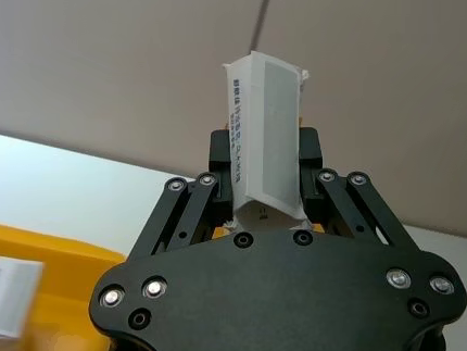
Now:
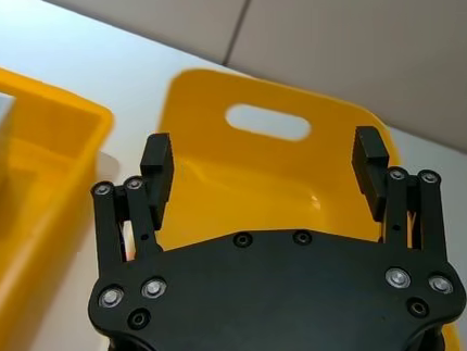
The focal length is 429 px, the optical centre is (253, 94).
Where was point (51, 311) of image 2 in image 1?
out of view
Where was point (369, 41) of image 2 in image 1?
[345, 148]
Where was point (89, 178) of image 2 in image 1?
hidden
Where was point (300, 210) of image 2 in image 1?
hidden
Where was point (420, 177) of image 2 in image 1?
on the gripper
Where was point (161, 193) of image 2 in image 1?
on the gripper
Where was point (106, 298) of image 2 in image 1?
on the gripper
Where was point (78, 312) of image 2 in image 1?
out of view
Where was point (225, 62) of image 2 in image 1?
hidden
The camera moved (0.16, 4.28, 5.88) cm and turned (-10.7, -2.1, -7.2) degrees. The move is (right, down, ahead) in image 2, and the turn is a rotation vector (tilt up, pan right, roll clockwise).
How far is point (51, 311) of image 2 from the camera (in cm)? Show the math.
Same point in image 1: out of view, so can't triangulate
Depth ≈ 29.6 cm
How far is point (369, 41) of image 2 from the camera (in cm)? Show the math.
Same point in image 1: (345, 148)
Lens distortion: small
With the camera's turn undone = (345, 148) rotated by (10.7, 2.1, 7.2) degrees = (358, 80)
Parallax in y = 80 − 41 = 39 px
Pixels from centre = 80 − 94 = -14 px
Depth = (focal length × move down − pixels from centre × move ahead) / parallax = (429 × 4.28 − (-14) × 5.88) / 39 = (1836.12 − (-82.32)) / 39 = 1918.44 / 39 = 49.2 cm
